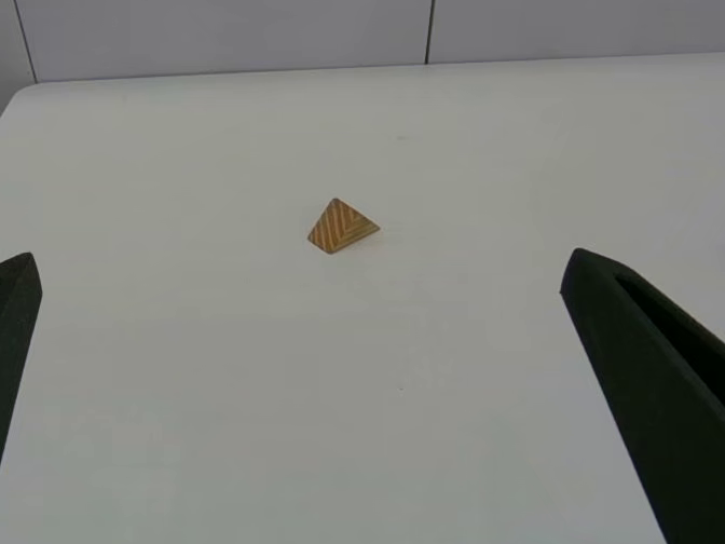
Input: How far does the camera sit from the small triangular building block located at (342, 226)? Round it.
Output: 19 inches
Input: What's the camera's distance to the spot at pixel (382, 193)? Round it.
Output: 21 inches
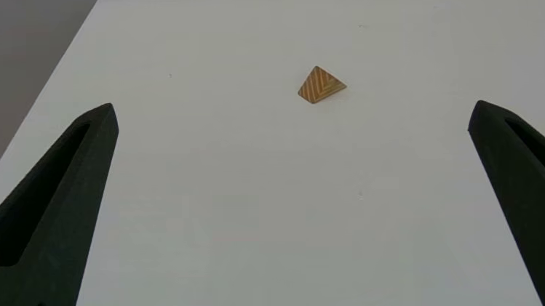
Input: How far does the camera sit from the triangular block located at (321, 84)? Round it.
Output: 18 inches
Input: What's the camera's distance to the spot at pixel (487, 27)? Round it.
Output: 22 inches
